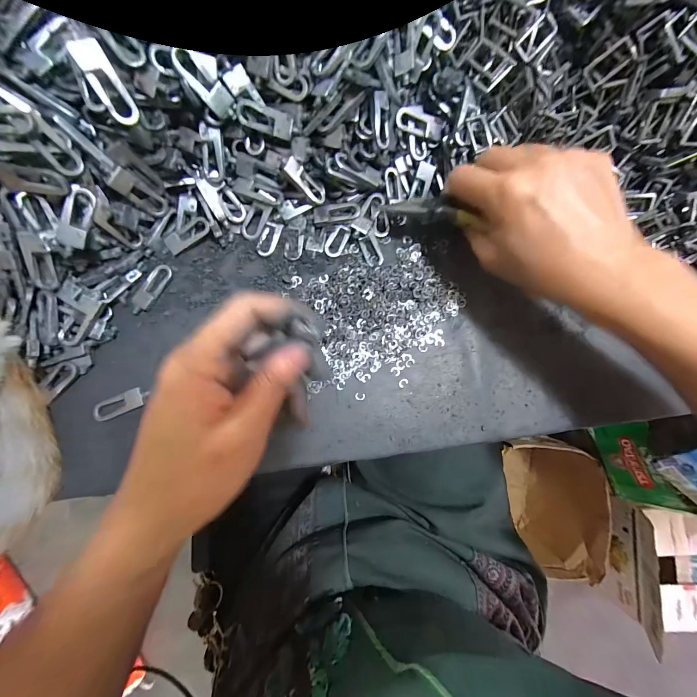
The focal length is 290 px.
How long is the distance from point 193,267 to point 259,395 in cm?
15.6

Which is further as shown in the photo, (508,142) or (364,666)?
(508,142)

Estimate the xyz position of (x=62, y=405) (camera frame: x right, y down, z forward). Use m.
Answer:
(-0.218, 0.044, 0.225)

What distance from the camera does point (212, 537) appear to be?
14.75 inches

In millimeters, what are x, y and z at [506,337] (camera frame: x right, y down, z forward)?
(134, -9, 249)

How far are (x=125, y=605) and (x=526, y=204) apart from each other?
314mm

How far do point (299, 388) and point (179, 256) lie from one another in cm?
15.8

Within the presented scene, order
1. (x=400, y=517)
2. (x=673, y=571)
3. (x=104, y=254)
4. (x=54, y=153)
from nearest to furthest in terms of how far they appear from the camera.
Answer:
(x=54, y=153) < (x=104, y=254) < (x=400, y=517) < (x=673, y=571)

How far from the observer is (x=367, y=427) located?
0.785 ft

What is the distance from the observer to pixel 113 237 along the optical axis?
0.22 m

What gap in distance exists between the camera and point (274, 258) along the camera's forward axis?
0.25m

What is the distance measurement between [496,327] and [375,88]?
0.661 feet

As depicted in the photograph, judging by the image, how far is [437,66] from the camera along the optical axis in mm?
225

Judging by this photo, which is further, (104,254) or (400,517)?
(400,517)

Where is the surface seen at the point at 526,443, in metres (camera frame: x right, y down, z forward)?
(0.441, 0.234, 0.730)

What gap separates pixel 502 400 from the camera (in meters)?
0.25

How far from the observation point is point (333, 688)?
0.626 ft

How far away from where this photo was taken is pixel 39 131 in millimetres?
178

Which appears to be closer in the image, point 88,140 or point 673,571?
point 88,140

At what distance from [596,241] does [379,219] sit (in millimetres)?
151

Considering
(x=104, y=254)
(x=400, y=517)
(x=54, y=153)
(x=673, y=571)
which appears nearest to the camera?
(x=54, y=153)

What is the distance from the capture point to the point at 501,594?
311 millimetres

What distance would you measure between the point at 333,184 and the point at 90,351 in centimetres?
23.2
